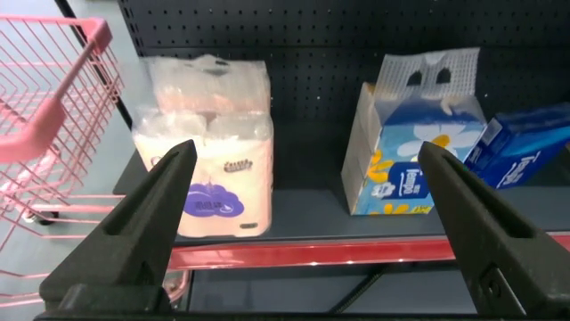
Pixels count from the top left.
What's the distance to pixel (29, 250) from the camera position, in centimetres?

The depth of pixel (29, 250) is 95.4 centimeters.

If I drew a straight line from pixel (247, 168) to pixel (103, 150), how long would it be, in centimetres?

The segment joining pixel (247, 168) and pixel (103, 150) has a length of 115.0 centimeters.

Is the camera more than 50 centimeters away from pixel (247, 168)? Answer yes or no.

No

What's farther from the viewpoint: pixel (103, 150) or pixel (154, 93)?

In terms of distance to the camera, between pixel (103, 150) and pixel (154, 93) the larger belongs to pixel (103, 150).

